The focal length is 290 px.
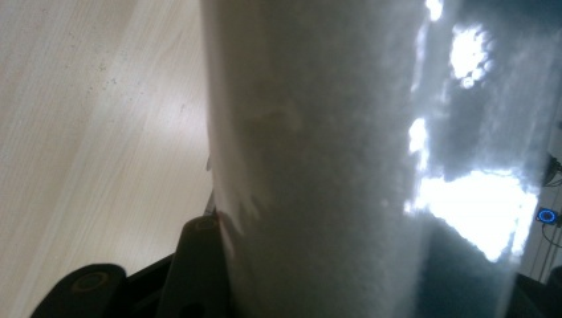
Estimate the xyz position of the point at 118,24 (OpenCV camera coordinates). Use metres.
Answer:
(-0.118, -0.098, 0.209)

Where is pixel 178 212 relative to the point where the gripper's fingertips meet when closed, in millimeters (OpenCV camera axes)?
(-184, 86, 382)

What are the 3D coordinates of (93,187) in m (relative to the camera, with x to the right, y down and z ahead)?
(-0.161, 0.025, 0.246)

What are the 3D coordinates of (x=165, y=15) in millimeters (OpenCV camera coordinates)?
(-105, -131, 261)

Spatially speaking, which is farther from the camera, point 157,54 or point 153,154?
point 153,154

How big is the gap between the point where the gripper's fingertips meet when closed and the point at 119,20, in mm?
192

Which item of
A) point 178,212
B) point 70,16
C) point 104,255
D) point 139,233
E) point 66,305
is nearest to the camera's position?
point 66,305

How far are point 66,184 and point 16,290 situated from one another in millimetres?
79

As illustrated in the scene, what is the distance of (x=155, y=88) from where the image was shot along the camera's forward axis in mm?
288

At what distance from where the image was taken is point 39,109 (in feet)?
0.559

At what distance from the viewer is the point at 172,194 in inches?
17.35

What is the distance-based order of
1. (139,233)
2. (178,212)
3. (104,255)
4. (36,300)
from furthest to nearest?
(178,212)
(139,233)
(104,255)
(36,300)

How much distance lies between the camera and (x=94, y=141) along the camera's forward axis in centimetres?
22.7

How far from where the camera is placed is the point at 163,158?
0.365 m

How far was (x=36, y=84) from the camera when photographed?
0.536 feet

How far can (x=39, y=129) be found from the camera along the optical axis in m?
0.175

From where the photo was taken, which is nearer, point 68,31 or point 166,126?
point 68,31

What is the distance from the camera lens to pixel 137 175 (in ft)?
1.026

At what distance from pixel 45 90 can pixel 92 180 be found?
93 millimetres

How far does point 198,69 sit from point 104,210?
202mm

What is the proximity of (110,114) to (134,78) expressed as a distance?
1.52 inches

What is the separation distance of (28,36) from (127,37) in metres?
0.080

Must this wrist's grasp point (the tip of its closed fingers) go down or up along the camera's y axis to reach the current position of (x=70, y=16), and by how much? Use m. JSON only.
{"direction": "up", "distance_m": 0.091}

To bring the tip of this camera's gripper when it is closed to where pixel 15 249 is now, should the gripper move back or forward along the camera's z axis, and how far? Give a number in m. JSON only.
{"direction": "forward", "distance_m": 0.077}

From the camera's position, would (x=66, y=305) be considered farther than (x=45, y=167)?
No

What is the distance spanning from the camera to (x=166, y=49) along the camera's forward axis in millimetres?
283

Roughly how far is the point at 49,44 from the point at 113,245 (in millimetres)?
228
